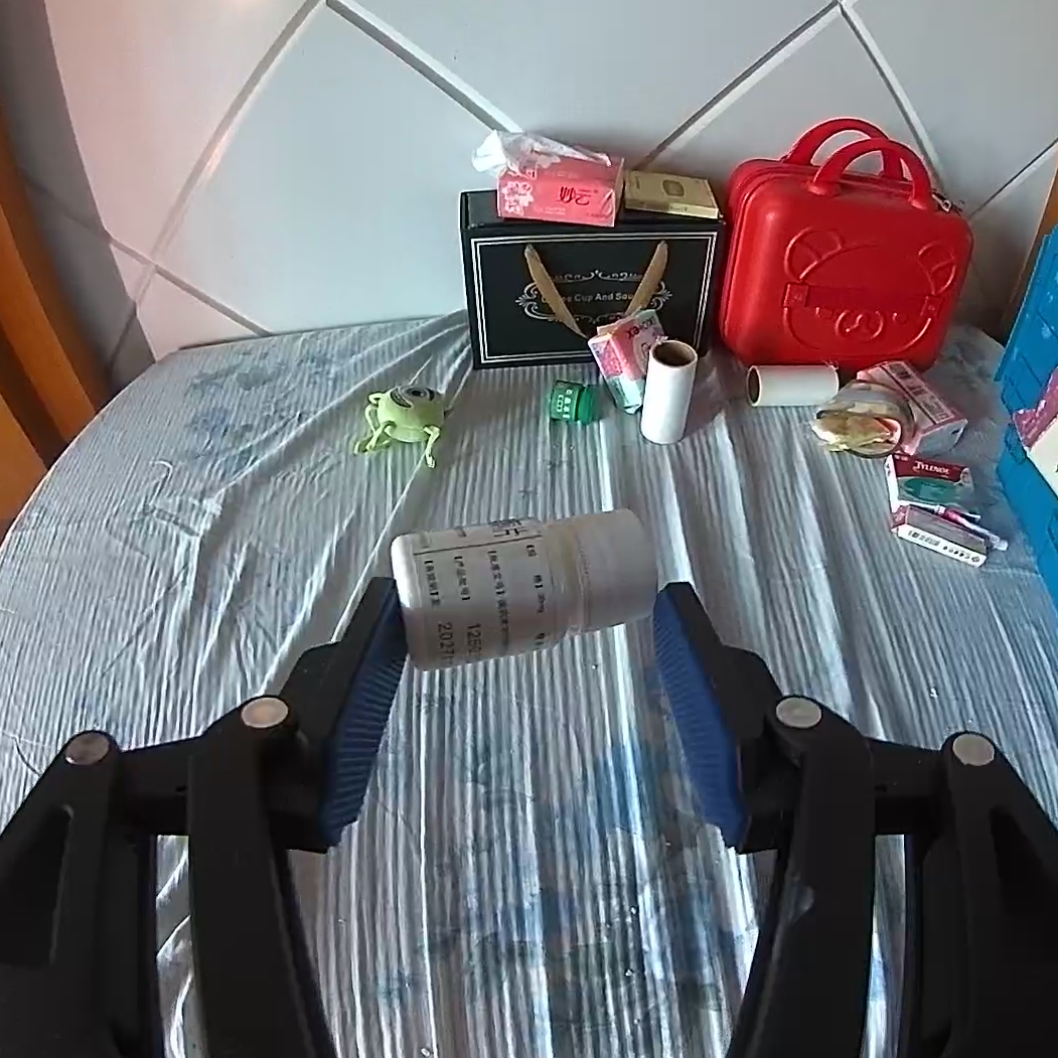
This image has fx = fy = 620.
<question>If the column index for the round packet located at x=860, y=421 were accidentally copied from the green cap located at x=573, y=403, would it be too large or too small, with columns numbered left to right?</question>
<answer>too small</answer>
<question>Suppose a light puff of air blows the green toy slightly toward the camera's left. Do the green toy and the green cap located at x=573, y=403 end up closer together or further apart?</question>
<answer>further apart</answer>
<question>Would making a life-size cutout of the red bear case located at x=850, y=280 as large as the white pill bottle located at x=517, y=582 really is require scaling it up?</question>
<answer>no</answer>
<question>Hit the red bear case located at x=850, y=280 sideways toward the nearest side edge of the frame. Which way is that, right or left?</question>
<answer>right</answer>
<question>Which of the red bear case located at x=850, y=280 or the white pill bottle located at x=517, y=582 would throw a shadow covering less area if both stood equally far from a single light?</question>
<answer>the white pill bottle</answer>
